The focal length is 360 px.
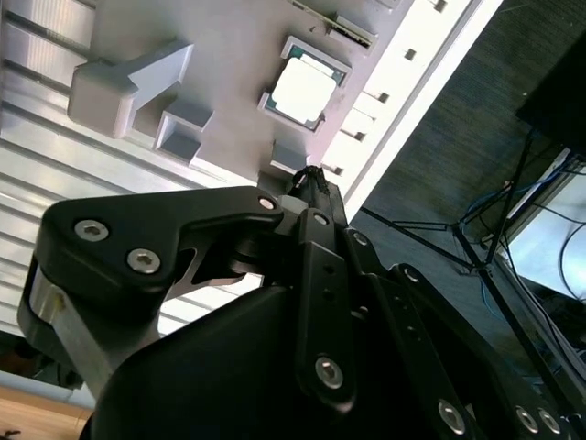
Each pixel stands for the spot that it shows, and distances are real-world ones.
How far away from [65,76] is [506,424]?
37.9cm

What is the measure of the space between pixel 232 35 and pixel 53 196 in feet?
0.837

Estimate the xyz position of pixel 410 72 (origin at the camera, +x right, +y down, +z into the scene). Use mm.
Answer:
(101, -122, 306)

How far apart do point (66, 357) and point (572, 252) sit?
1595mm

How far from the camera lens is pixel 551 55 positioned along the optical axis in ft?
3.463

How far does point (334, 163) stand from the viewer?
1.159ft

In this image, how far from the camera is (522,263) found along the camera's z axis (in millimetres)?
1306

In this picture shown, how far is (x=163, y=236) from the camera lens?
0.084 meters

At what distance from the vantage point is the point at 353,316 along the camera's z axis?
9.5 centimetres

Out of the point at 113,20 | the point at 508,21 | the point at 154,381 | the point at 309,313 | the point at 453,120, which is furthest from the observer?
the point at 453,120

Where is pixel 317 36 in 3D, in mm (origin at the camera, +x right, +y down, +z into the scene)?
(20, -143, 286)

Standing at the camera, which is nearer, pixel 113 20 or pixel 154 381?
pixel 154 381

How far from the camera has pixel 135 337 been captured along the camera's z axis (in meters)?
0.072

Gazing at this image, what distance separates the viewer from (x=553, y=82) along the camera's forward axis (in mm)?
1058

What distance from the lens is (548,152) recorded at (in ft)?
3.962

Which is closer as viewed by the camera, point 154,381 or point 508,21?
point 154,381

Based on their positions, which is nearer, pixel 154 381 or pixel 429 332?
pixel 154 381

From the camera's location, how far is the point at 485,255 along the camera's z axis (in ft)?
4.454

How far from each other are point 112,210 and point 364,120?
0.925 feet

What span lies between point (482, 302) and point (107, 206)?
1.799 metres

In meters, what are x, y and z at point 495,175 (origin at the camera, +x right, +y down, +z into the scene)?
(0.722, -0.147, 1.274)

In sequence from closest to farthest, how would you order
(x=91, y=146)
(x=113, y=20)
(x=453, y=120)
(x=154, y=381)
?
(x=154, y=381), (x=113, y=20), (x=91, y=146), (x=453, y=120)

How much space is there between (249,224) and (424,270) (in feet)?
5.019
